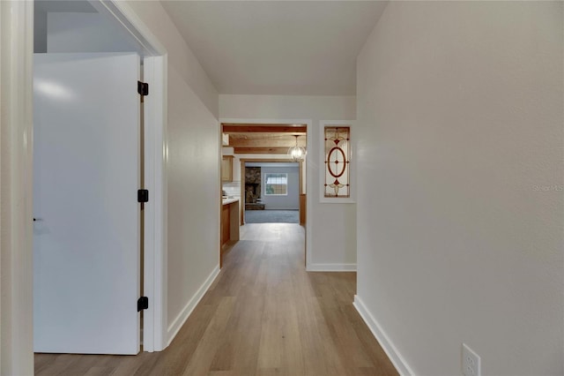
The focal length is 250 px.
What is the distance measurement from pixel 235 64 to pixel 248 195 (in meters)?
11.5

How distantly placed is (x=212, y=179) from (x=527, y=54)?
2.85m

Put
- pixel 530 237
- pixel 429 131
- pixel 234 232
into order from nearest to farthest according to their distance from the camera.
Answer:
1. pixel 530 237
2. pixel 429 131
3. pixel 234 232

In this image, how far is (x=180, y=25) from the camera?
6.30ft

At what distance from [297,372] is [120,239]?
4.48 ft

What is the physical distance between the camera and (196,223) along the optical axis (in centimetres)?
243

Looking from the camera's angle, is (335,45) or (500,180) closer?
(500,180)

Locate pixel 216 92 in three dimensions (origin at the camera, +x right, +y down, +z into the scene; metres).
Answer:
(-0.84, -1.23, 3.24)

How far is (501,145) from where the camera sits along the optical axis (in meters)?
0.82

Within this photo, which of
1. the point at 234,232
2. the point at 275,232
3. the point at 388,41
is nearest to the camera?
the point at 388,41

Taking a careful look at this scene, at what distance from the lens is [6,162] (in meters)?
0.77

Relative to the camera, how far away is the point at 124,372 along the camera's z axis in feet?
4.93

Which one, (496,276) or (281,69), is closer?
(496,276)

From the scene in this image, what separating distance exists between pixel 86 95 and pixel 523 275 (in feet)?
7.54

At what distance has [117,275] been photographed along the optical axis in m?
1.61

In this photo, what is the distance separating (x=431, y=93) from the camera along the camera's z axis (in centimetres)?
120

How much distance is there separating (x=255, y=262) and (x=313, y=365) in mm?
2246

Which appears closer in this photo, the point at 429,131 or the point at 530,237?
the point at 530,237

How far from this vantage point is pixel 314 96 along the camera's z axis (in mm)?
3408

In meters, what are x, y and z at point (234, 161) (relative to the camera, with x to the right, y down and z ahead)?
(-1.42, -0.81, 7.61)

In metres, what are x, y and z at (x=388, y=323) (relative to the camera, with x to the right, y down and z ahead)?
(0.70, 0.89, 1.67)

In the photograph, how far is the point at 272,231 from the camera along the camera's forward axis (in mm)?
6562

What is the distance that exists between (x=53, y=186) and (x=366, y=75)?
2413 millimetres
